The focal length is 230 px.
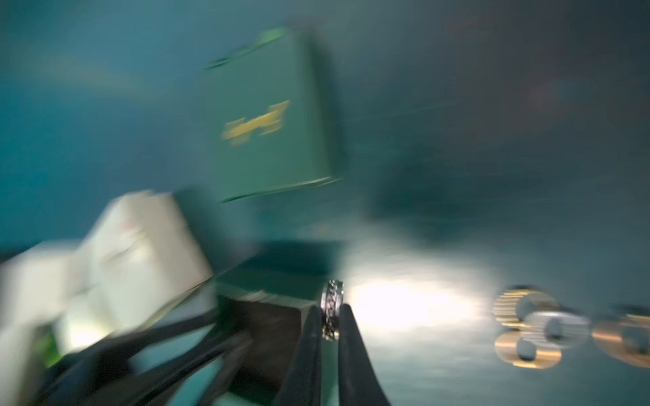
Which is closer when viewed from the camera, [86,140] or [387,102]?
[387,102]

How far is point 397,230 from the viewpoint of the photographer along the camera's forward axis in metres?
0.138

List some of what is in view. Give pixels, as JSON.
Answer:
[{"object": "ring", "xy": [331, 302]}]

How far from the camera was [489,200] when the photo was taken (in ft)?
0.390

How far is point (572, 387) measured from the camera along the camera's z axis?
11.4 centimetres

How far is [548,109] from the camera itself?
0.351ft

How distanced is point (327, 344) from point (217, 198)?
0.131 m

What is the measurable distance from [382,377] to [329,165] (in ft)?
0.441

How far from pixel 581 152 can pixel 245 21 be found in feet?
0.682

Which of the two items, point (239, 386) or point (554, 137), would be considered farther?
point (239, 386)

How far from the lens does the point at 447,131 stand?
12.3 cm

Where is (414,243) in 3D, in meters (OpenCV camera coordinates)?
(0.054, 0.026, 0.135)

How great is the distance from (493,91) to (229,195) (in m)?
0.164

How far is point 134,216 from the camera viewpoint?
18.4cm

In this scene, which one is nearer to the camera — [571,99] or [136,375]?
[571,99]

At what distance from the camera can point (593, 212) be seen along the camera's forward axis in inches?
4.12

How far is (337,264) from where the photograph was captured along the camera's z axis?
15.4 centimetres

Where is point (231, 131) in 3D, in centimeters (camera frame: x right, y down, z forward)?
(-6.2, -4.1, 15.2)
